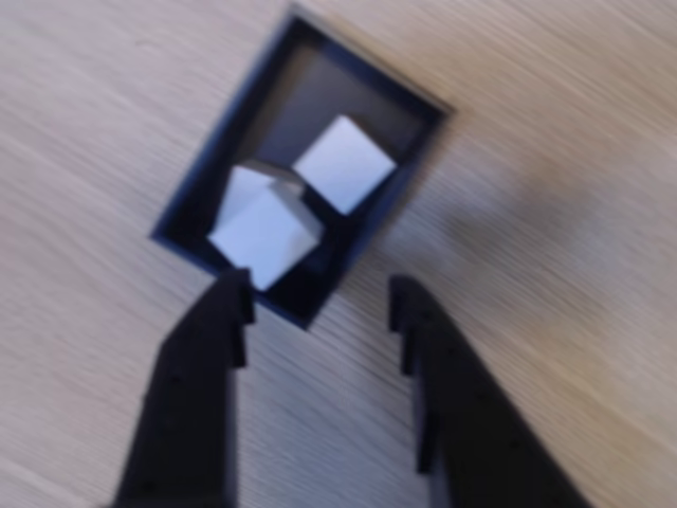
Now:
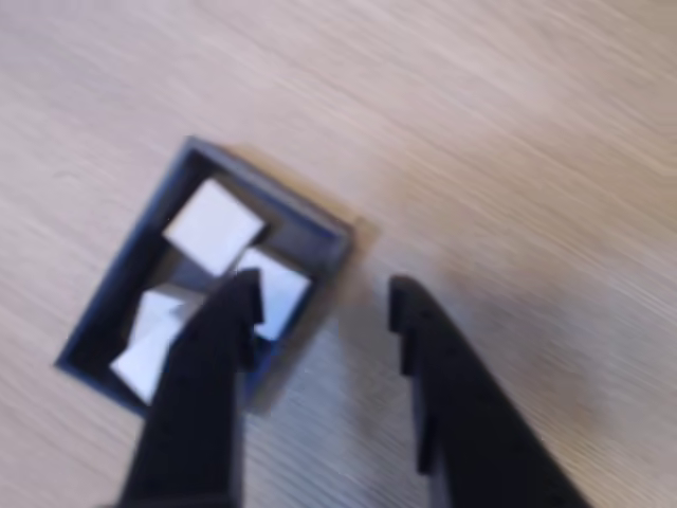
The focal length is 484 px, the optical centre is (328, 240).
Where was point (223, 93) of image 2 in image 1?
out of view
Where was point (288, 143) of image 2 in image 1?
[382, 17]
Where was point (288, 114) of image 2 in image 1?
out of view
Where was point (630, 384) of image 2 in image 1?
out of view
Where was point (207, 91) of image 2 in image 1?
out of view
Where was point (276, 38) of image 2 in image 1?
out of view
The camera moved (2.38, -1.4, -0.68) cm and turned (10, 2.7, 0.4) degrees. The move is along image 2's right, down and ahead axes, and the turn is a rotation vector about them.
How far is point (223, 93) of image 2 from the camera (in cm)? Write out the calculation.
Same point in image 1: out of view, so can't triangulate
Depth by eye: about 16.2 cm
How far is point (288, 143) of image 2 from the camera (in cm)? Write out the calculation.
Same point in image 1: (382, 17)
Lens distortion: too large to triangulate
Depth by eye: about 16.2 cm
